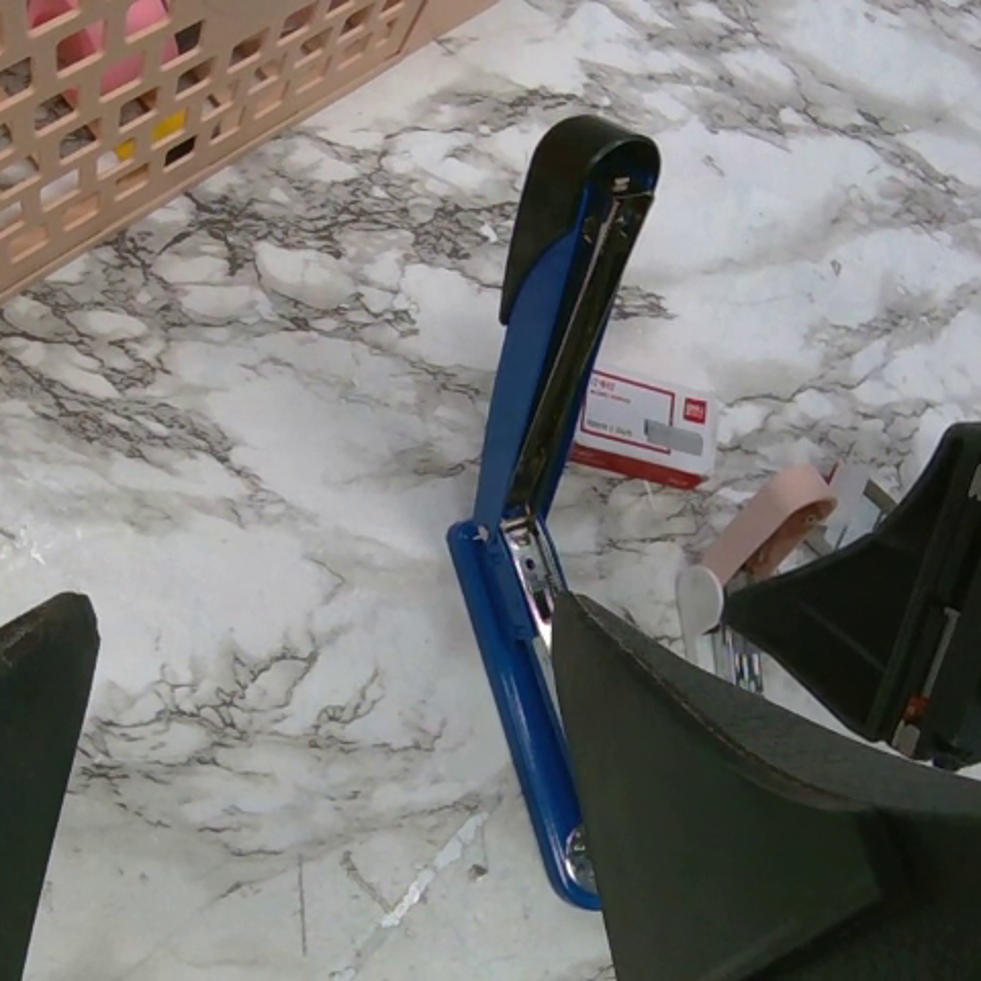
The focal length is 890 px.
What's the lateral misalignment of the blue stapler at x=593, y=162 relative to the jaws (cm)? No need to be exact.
Right 6 centimeters
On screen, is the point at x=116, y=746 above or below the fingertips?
Below
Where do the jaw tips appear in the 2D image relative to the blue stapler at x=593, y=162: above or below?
Below
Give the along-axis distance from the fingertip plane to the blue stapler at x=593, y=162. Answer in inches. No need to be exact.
5 inches
